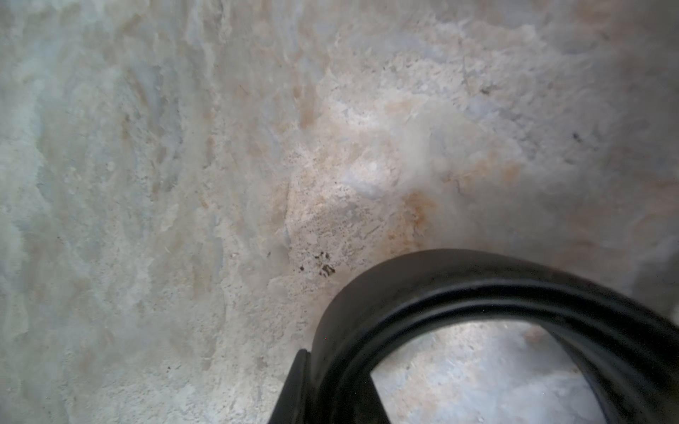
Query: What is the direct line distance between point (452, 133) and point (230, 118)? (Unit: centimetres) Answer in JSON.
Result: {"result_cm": 9.3}
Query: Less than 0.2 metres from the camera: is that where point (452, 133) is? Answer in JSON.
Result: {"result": true}
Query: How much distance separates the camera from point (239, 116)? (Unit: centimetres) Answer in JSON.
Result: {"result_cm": 10.6}
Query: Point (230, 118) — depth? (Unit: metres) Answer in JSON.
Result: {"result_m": 0.107}
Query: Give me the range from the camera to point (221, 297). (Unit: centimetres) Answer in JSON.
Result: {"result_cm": 12.1}
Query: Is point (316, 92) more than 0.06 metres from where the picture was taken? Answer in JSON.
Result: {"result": true}
